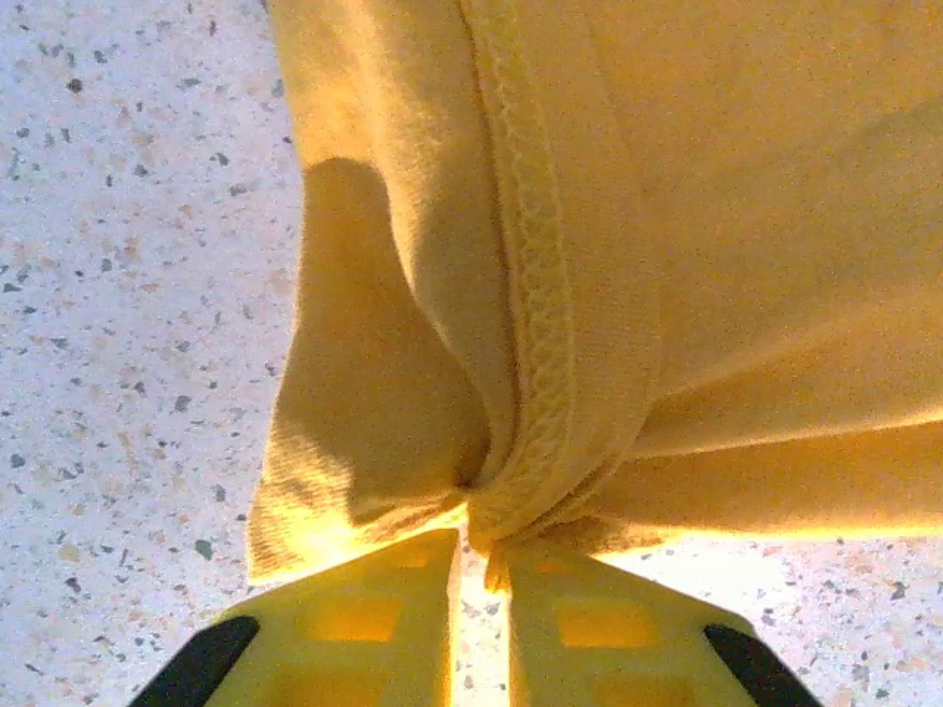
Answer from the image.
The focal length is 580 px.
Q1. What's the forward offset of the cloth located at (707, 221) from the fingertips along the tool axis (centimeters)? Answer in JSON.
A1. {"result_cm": 2.6}

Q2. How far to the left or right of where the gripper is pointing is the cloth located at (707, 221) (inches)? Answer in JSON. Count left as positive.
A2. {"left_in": -1.5}

